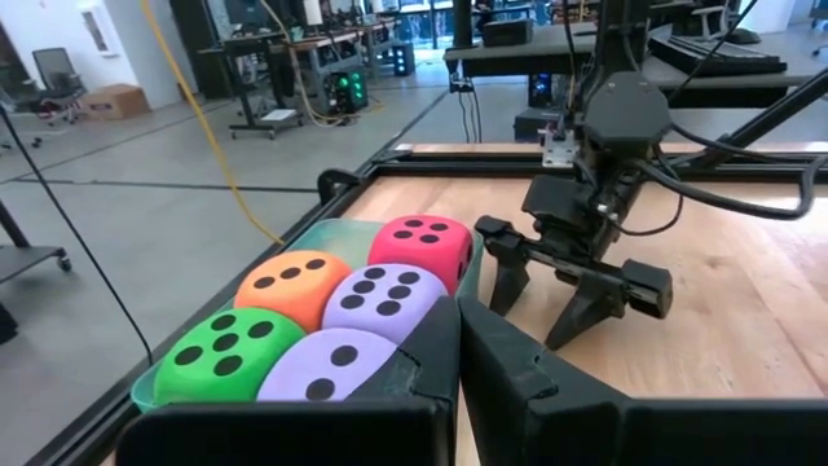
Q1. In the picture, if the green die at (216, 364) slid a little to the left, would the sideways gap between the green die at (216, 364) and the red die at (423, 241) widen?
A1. yes

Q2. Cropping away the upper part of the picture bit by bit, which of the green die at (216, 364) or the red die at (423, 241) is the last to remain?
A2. the green die

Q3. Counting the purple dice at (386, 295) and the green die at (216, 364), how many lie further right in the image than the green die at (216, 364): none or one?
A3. one

